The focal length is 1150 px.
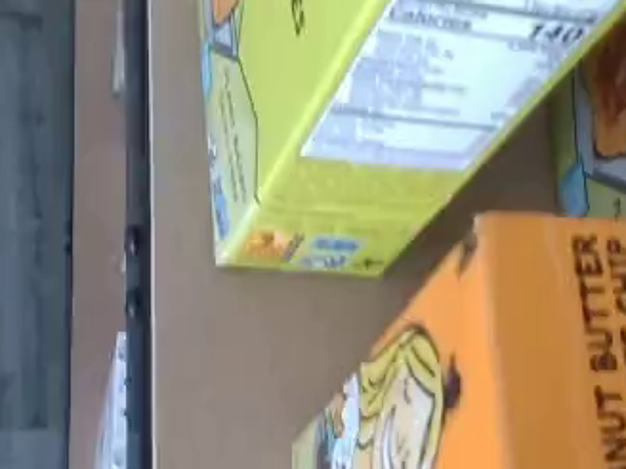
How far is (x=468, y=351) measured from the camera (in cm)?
17.6

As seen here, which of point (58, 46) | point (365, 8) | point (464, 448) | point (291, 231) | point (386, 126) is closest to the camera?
point (464, 448)

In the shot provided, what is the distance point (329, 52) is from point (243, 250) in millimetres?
94

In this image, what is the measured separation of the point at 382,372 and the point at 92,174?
0.823 meters

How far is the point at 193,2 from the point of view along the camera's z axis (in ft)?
1.180

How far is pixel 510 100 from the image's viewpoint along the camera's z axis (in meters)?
0.244

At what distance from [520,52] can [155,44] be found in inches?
6.10

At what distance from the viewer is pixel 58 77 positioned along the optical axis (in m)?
1.138

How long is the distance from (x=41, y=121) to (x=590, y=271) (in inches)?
39.03

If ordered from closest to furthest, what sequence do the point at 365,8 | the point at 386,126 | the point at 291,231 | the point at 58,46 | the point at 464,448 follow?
the point at 464,448, the point at 365,8, the point at 386,126, the point at 291,231, the point at 58,46

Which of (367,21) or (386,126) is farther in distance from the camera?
(386,126)

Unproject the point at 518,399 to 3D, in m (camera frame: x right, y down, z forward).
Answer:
(0.030, 0.024, 0.165)

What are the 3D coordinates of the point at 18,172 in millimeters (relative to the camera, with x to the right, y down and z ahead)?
(-272, -56, 1086)

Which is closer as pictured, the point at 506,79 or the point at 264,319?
the point at 506,79

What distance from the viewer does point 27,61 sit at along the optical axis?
1.137 metres

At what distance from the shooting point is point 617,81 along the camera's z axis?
32.6 cm

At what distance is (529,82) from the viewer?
23.8 cm

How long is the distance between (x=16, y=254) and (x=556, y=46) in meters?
0.885

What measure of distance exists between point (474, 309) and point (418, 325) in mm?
29

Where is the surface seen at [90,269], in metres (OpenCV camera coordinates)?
(-0.187, 0.030, 0.978)

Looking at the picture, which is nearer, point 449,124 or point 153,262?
point 449,124

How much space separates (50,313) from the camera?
1.036 m

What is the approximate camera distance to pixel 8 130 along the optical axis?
3.617ft
